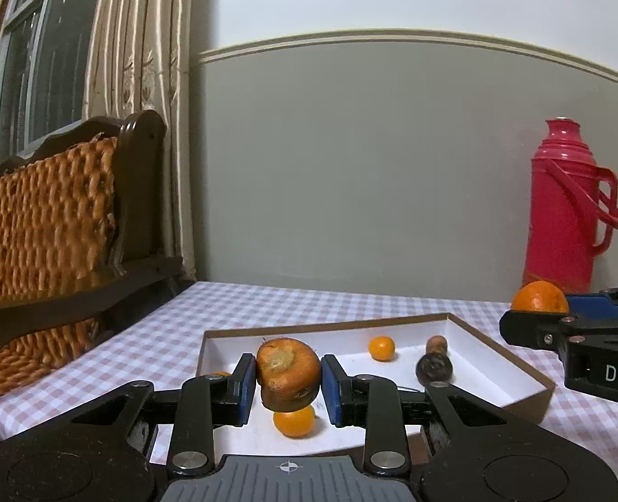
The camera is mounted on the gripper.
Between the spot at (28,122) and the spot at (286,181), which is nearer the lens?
the spot at (286,181)
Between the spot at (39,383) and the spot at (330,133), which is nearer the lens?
the spot at (39,383)
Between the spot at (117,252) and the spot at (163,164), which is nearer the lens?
the spot at (117,252)
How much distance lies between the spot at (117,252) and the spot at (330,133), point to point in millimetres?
roughly 487 mm
